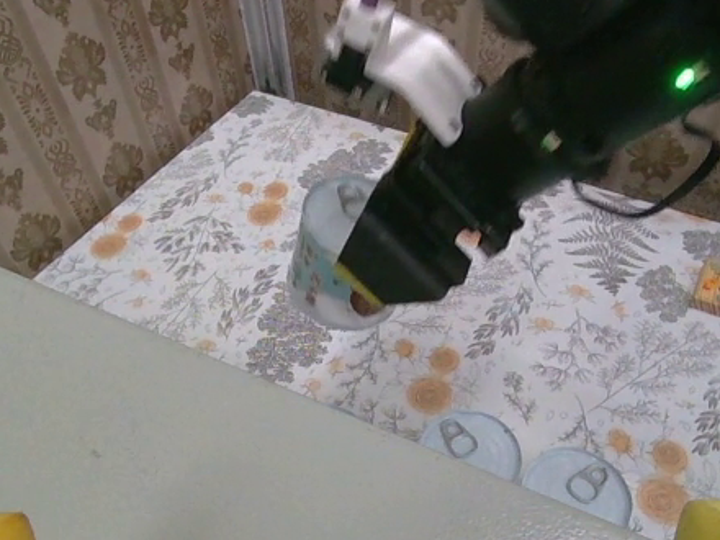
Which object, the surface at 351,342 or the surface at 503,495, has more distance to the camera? surface at 351,342
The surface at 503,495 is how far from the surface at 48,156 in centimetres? 67.7
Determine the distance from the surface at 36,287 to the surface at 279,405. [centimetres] 9.2
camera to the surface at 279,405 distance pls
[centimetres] 16.3
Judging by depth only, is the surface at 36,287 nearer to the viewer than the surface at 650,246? yes
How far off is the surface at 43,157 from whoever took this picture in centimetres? 68.0
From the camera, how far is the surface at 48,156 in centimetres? 68.4
